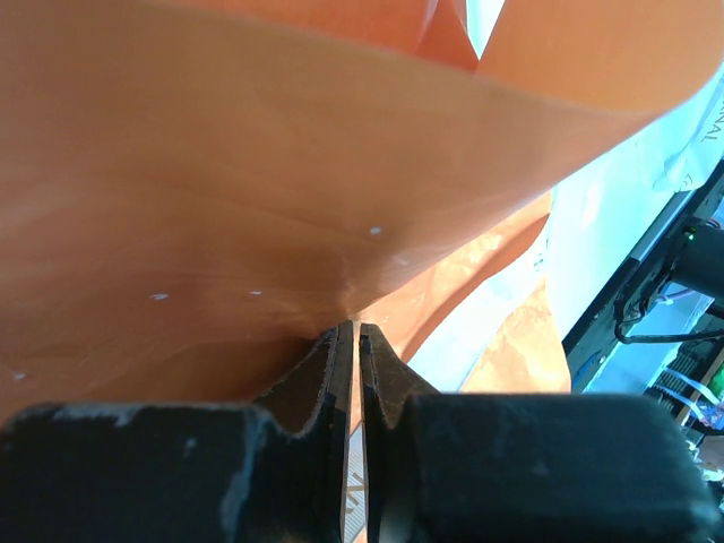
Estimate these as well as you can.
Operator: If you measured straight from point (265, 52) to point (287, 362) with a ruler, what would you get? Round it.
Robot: 9 cm.
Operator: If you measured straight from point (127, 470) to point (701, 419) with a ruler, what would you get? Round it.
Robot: 295 cm.
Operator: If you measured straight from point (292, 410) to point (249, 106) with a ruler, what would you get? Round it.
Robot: 6 cm.
